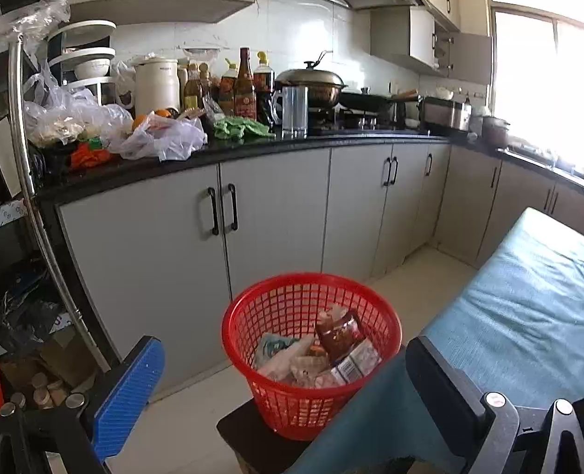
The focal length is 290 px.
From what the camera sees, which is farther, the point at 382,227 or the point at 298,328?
the point at 382,227

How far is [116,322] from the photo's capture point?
1.982 feet

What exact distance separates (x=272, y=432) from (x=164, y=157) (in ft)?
1.779

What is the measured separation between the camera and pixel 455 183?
1576 millimetres

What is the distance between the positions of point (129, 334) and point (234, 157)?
1.769 ft

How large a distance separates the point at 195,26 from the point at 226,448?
59.84 inches

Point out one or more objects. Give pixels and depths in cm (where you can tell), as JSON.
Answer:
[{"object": "red basket", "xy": [311, 355], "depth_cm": 31.7}, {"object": "shelf", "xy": [27, 224]}]

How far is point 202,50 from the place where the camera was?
943 millimetres

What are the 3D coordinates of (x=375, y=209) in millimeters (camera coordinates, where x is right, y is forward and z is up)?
(359, 1185, 122)

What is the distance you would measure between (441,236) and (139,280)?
179.5 centimetres

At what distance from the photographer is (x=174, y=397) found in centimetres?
81.5

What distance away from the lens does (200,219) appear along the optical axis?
2.219 ft

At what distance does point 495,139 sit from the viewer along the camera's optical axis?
1525 millimetres

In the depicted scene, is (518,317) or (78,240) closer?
(518,317)

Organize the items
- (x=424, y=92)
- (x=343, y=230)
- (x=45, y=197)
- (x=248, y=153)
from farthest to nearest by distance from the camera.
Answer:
(x=424, y=92)
(x=343, y=230)
(x=248, y=153)
(x=45, y=197)

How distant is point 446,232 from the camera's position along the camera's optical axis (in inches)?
67.68

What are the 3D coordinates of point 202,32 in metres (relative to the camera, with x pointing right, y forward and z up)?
(-0.356, 0.903, 0.842)

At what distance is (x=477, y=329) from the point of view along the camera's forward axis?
20.8 cm
